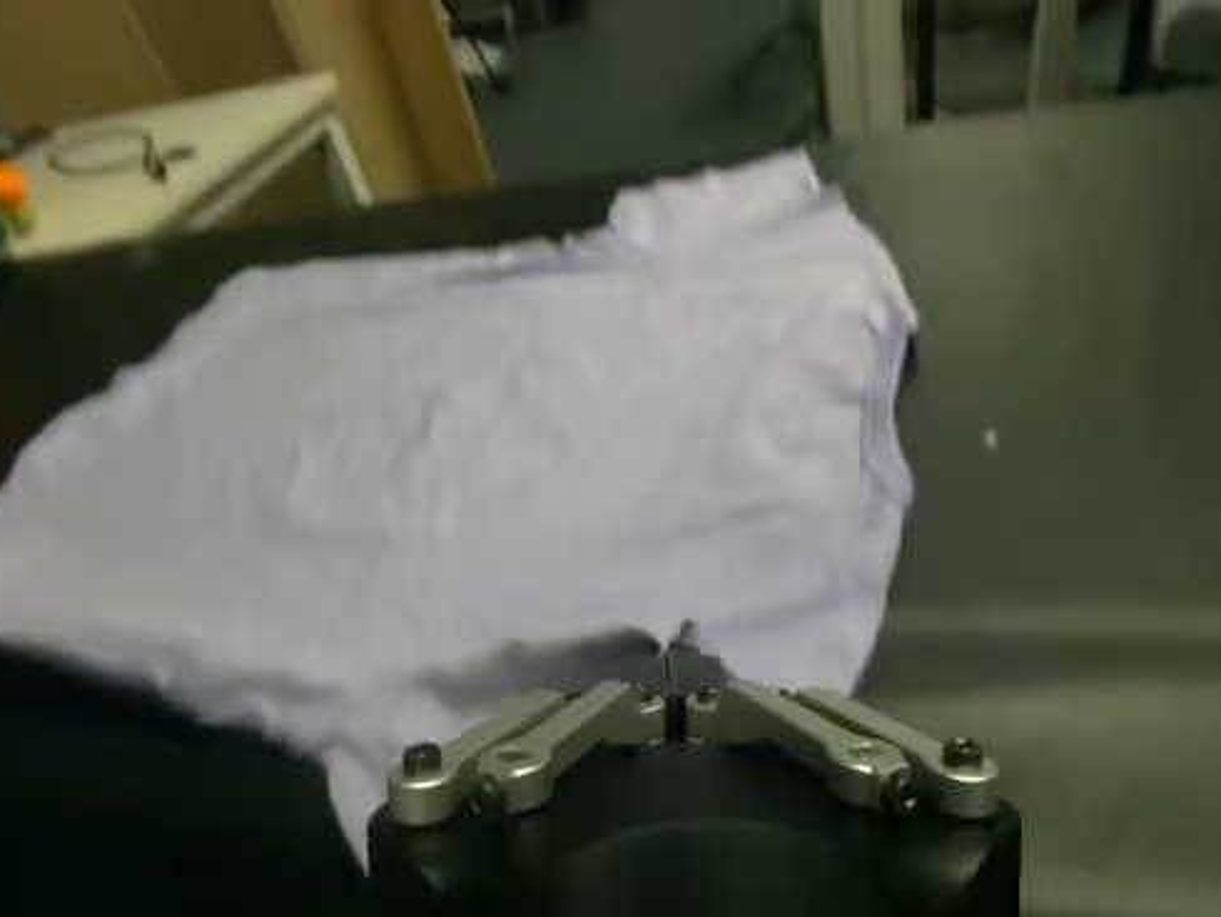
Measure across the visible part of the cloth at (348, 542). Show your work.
Actual span ~ 44.0 cm
Opposite edges: (27, 647), (900, 365)
Span in the image = sqrt((900 - 27)**2 + (647 - 365)**2) = 917 px
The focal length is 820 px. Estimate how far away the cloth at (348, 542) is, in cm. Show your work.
Depth = focal length * actual span / span in the image = 820 * 44.0 / 917 = 39.3 cm
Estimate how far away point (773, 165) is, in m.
0.634
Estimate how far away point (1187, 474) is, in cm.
33.4
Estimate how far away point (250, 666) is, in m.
0.346
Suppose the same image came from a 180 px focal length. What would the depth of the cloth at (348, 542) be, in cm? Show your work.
Depth = focal length * actual span / span in the image = 180 * 44.0 / 917 = 8.6 cm
